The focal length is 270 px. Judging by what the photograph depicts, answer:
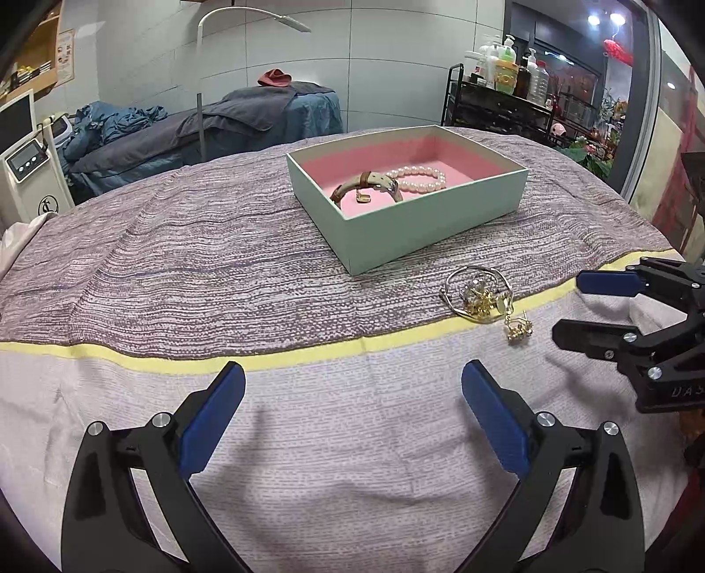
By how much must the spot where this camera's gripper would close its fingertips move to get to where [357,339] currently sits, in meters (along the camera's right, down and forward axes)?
(0.003, -0.003, 0.025)

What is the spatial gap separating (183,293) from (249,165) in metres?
0.258

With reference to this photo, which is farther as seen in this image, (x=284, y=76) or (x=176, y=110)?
(x=176, y=110)

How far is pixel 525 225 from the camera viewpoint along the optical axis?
22.4cm

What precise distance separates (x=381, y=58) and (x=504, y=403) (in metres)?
1.441

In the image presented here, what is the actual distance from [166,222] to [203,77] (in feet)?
5.355

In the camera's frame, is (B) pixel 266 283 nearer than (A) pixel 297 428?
No

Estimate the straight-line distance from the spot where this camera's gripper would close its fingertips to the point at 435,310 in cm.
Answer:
6.6

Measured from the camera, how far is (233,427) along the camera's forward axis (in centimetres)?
11.3

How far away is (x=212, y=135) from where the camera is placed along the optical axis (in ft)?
2.198

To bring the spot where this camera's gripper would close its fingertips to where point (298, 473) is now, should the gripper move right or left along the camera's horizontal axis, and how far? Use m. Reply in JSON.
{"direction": "left", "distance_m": 0.023}

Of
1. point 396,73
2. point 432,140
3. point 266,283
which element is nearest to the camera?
point 266,283

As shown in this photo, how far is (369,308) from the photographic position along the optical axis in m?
0.170

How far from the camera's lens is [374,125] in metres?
1.233

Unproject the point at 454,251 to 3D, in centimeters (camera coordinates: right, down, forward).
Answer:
(8.1, -2.6, 20.2)

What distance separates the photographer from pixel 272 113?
685 millimetres

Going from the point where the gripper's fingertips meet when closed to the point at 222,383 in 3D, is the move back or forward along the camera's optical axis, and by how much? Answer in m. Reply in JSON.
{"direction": "back", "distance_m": 0.040}

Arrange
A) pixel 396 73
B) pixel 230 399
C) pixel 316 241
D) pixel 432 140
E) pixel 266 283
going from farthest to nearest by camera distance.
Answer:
pixel 396 73 > pixel 432 140 > pixel 316 241 > pixel 266 283 > pixel 230 399

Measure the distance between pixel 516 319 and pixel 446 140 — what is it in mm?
246

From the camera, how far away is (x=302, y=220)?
0.247 metres

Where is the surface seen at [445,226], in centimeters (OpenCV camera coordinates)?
(7.4, -4.6, 20.3)

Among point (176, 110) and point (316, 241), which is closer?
point (316, 241)

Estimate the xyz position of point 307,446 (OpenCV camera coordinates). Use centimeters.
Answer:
(-2.1, 7.5, 10.9)

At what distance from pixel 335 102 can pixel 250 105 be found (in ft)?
1.397

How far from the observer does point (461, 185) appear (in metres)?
0.179

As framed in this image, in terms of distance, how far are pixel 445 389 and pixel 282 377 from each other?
0.286 feet

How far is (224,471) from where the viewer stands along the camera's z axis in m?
0.093
